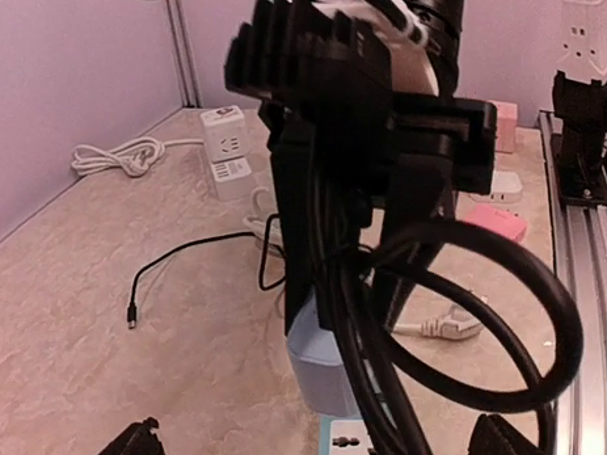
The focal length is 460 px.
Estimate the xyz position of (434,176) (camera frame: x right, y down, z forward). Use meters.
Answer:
(0.046, -0.018, 0.159)

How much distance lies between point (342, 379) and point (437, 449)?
0.570ft

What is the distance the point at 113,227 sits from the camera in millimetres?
579

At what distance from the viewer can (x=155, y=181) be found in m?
0.68

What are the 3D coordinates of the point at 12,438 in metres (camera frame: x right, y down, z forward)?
(-0.251, 0.183, 0.317)

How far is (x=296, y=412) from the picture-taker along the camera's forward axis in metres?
0.33

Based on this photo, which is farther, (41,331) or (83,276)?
(83,276)

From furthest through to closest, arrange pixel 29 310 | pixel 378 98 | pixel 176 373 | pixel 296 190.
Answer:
pixel 29 310 > pixel 176 373 > pixel 296 190 > pixel 378 98

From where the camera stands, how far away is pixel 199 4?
2.890 ft

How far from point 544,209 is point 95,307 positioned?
0.52m

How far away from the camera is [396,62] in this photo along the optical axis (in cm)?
15.5

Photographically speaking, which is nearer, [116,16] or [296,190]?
[296,190]

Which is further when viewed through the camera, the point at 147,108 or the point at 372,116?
the point at 147,108

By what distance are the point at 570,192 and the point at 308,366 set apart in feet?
1.58

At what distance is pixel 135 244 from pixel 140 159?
210 mm

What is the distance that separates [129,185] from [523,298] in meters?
0.56

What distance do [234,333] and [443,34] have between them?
0.31 metres

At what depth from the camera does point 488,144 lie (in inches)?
6.66

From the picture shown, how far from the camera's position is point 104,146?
0.80m

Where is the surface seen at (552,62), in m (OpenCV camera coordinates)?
(0.430, -0.283, 0.686)

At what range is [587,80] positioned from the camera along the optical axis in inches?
18.26

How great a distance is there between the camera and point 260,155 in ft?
2.30

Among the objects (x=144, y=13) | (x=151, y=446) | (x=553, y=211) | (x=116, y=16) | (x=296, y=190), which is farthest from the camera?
(x=144, y=13)
